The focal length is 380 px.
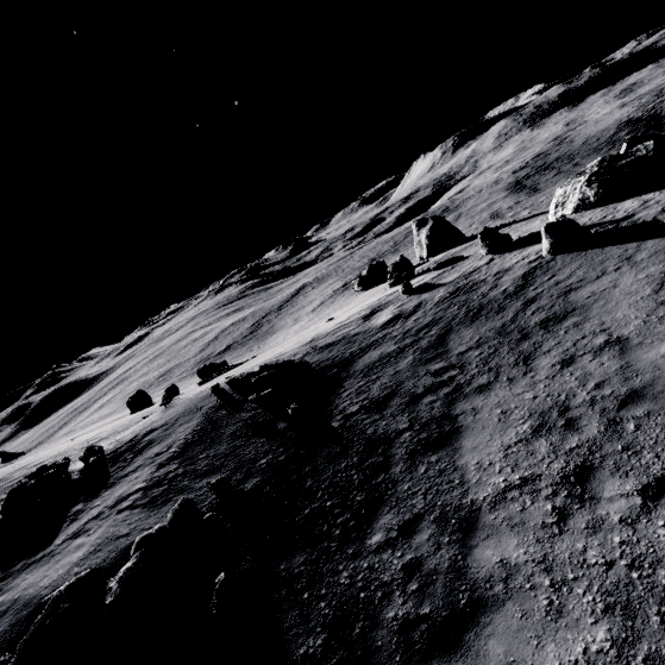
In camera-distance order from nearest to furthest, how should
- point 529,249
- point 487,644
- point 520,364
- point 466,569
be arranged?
point 487,644 → point 466,569 → point 520,364 → point 529,249

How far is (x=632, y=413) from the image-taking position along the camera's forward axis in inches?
284

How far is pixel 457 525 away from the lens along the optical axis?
6.94m

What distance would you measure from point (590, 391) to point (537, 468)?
2377 mm

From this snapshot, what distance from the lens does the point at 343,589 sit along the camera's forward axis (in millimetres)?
6726

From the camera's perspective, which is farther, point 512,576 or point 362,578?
point 362,578

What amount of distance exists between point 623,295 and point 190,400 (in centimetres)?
1742

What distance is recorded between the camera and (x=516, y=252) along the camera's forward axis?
18.5m

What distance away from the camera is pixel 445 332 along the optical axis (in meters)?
14.1

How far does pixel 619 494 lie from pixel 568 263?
1066 centimetres

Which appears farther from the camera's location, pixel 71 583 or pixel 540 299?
pixel 540 299

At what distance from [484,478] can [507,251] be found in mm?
15218

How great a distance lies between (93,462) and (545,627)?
59.5 feet

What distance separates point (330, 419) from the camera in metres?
12.0

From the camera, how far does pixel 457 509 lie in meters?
7.23

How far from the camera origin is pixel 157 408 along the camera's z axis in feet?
86.4

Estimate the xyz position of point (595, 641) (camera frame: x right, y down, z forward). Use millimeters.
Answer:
(3341, 3926, 4588)

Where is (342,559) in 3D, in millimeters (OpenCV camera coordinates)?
(199, 4462, 7282)

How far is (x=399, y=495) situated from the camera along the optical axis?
26.7 feet

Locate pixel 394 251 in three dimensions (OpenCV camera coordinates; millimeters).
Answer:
(10504, -13443, 64167)

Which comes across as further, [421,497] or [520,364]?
[520,364]

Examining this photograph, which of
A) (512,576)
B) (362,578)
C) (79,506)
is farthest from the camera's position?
(79,506)

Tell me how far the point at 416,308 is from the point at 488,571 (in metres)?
12.9
